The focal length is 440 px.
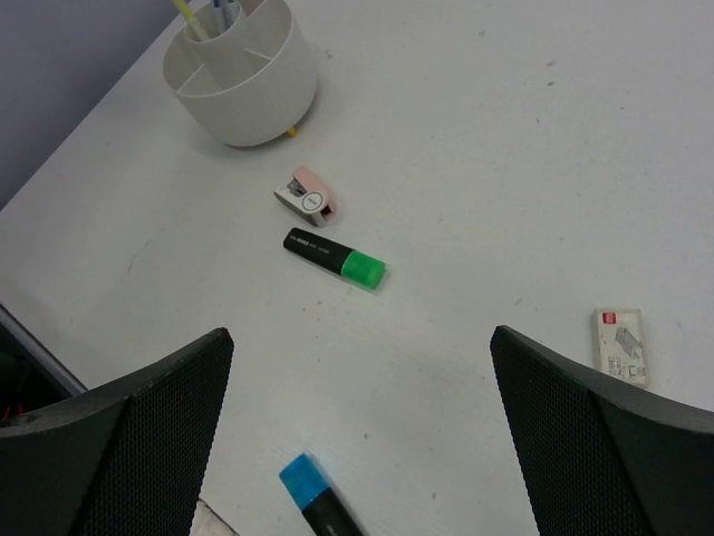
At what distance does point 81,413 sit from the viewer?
79mm

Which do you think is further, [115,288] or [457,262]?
[115,288]

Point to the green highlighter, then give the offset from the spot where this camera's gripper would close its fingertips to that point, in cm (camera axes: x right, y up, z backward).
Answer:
[334, 256], offset (-2.7, 3.5, -24.6)

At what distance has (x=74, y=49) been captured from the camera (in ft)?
2.000

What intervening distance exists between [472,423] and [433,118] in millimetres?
300

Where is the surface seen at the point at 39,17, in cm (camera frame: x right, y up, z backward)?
(-42.6, 33.6, -56.7)

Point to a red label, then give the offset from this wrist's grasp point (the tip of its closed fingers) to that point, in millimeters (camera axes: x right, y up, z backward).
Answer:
[609, 317], offset (177, -13, -165)

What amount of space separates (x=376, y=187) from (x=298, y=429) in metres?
0.236

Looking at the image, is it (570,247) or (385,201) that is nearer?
(570,247)

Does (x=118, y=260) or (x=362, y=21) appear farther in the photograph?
(x=362, y=21)

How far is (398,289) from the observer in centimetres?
38.4

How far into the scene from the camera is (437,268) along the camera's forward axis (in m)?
0.382

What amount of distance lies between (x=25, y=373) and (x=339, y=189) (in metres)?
0.363

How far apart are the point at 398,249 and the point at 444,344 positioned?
98 millimetres

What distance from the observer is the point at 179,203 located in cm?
49.6

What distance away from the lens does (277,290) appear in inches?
16.34

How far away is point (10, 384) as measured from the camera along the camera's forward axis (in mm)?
416

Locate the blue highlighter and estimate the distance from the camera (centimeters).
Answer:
(315,500), 31.5 centimeters

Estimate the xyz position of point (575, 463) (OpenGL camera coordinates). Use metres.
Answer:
(0.045, -0.041, -0.094)

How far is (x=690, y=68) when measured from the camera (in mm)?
397
